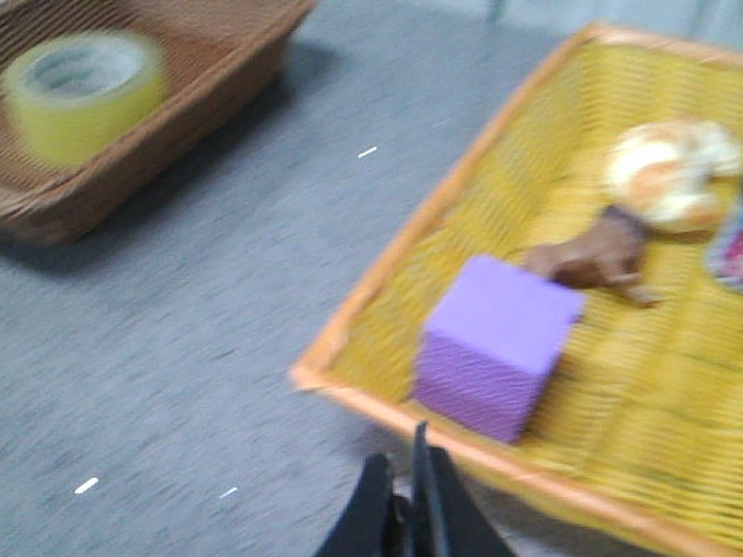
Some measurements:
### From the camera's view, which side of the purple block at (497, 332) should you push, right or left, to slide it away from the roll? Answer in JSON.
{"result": "left"}

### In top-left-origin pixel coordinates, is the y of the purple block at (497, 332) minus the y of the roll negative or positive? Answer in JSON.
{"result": "positive"}

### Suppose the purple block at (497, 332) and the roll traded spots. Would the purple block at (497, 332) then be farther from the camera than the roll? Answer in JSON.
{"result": "yes"}

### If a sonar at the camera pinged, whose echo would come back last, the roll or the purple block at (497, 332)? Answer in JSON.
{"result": "the roll"}

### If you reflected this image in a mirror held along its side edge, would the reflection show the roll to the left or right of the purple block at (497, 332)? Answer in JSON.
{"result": "right"}

